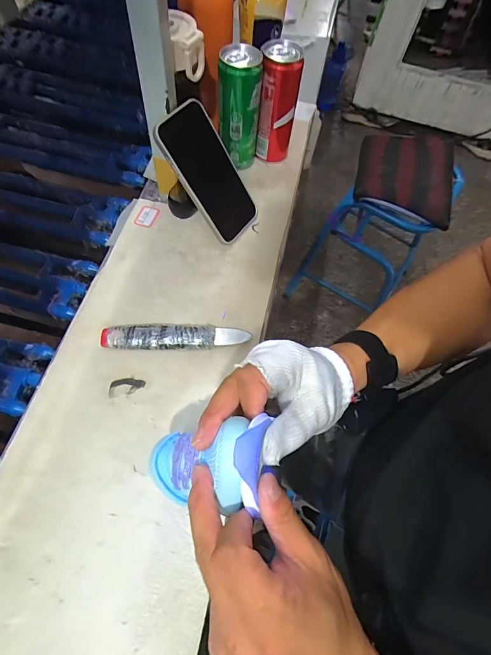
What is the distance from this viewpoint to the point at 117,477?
0.349 meters

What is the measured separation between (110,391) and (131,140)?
1.821 ft

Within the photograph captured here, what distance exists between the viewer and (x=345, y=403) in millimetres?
313

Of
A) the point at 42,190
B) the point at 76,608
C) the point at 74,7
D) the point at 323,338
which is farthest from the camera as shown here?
the point at 323,338

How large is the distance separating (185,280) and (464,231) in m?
1.512

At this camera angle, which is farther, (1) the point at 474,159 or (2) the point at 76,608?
(1) the point at 474,159

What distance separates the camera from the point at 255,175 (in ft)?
1.792

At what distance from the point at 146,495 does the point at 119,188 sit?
1.685ft

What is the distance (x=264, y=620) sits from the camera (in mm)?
185

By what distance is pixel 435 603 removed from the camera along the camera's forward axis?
24.4cm

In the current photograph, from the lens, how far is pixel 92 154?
0.638 metres

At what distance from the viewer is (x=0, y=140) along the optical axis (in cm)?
63.4

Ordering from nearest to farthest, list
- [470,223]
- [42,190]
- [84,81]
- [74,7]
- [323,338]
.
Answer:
[42,190]
[84,81]
[74,7]
[323,338]
[470,223]

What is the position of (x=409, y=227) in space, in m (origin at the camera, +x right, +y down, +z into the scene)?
(0.409, -0.248, 0.883)

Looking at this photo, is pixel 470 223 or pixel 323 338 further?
pixel 470 223

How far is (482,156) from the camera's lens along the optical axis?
1704 mm

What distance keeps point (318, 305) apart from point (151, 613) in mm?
1091

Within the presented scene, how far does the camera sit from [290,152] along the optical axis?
0.587 metres

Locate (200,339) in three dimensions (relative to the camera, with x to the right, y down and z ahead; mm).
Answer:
(-51, 14, 402)

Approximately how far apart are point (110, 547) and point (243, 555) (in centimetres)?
19.5

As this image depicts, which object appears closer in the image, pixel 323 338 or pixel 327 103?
pixel 323 338

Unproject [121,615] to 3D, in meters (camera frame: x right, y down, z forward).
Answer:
(-0.106, 0.246, 0.302)

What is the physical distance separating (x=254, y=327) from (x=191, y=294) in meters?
0.091
